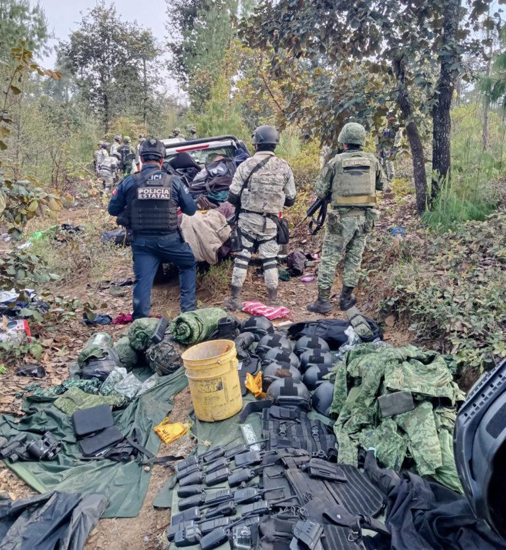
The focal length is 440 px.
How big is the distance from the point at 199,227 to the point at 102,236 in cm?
330

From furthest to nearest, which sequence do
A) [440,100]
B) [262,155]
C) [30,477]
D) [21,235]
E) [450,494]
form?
[440,100], [262,155], [21,235], [30,477], [450,494]

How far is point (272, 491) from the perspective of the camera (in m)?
2.41

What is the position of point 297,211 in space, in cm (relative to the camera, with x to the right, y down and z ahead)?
(79, -113, 780)

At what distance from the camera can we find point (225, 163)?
657cm

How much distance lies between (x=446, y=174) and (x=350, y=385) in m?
4.16

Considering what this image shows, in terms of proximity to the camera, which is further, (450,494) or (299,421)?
(299,421)

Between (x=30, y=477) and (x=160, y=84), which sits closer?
(x=30, y=477)

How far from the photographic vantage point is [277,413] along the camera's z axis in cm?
314

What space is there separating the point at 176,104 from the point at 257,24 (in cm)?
1896

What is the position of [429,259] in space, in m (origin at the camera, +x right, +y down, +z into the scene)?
(2.06, -0.18, 5.12)

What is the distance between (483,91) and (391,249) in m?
2.32

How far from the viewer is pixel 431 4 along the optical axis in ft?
18.2

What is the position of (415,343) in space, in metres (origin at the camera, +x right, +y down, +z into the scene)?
(1.45, 0.61, 3.92)

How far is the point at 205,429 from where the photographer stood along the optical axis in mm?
3184

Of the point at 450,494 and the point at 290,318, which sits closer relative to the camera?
the point at 450,494

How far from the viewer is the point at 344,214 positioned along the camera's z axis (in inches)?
200

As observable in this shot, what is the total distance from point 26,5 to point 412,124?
8.51 m

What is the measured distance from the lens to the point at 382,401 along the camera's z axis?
2775 mm

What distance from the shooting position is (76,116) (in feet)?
58.0

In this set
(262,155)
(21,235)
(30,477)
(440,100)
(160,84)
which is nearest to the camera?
(30,477)

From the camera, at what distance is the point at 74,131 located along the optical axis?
53.7 feet

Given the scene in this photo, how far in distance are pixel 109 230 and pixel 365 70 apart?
208 inches
